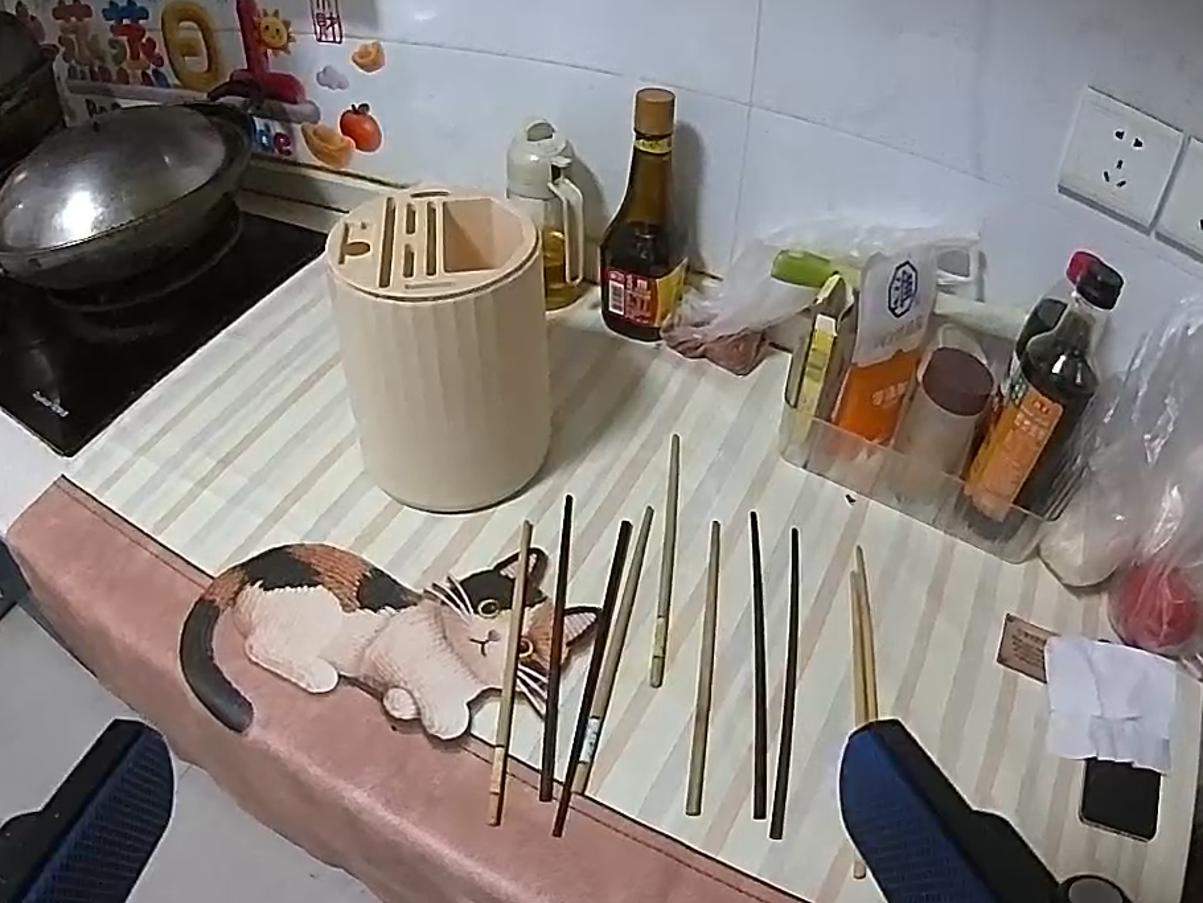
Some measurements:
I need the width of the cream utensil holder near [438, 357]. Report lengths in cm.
Probably around 14.2 centimetres.

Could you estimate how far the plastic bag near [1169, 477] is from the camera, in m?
Its depth is about 0.446 metres.

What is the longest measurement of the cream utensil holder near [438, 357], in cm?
I make the cream utensil holder near [438, 357] about 24.9 centimetres.

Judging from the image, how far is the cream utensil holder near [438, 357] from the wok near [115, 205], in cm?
The distance is about 44.7 centimetres.

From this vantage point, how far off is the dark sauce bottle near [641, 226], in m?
Maybe 0.682 metres.

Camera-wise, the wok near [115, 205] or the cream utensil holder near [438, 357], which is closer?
Closer: the cream utensil holder

